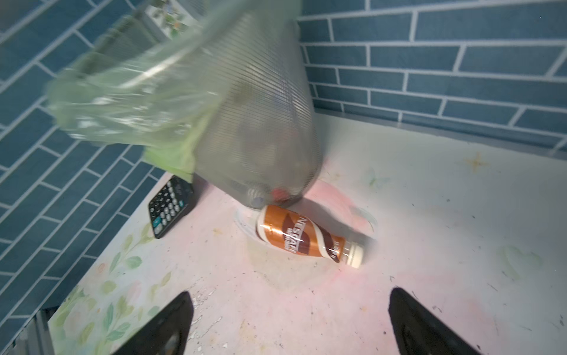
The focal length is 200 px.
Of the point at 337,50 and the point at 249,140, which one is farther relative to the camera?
the point at 337,50

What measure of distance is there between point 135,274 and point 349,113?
0.592 metres

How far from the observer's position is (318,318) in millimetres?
289

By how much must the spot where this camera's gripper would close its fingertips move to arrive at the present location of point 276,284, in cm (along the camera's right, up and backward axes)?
(-1.8, -10.1, -23.6)

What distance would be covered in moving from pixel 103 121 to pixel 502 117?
1.621 ft

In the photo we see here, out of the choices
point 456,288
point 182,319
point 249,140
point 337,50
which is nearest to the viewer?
point 182,319

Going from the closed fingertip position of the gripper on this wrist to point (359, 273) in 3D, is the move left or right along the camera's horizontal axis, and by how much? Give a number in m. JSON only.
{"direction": "right", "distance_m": 0.107}

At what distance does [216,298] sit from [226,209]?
0.534 feet

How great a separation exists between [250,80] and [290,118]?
8.0cm

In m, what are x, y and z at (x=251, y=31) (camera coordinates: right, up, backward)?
(-0.030, 0.116, -0.161)

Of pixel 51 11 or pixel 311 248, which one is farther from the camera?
pixel 51 11

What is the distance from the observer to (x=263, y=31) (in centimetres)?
17.0

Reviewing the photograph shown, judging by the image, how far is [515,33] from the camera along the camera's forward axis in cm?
22.7

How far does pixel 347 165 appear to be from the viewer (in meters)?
0.385

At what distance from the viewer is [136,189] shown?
0.586 m

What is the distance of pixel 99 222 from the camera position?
537 millimetres

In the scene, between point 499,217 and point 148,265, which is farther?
point 148,265

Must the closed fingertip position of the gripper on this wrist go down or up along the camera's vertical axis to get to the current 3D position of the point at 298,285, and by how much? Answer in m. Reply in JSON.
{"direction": "down", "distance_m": 0.097}

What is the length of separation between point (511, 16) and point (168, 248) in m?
0.636

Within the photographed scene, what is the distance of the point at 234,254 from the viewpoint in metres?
0.381

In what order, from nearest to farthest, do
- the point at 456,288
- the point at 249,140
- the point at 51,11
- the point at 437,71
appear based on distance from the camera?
the point at 249,140
the point at 456,288
the point at 437,71
the point at 51,11

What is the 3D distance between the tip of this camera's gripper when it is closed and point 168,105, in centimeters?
15.7

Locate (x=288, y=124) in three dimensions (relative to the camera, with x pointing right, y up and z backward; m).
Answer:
(0.000, 0.074, -0.259)

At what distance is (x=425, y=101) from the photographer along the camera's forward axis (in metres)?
0.348

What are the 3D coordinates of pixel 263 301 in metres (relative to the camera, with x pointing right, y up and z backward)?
(-0.041, -0.175, -0.324)

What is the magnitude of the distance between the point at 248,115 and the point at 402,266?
279 millimetres

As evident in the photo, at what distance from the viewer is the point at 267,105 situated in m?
0.218
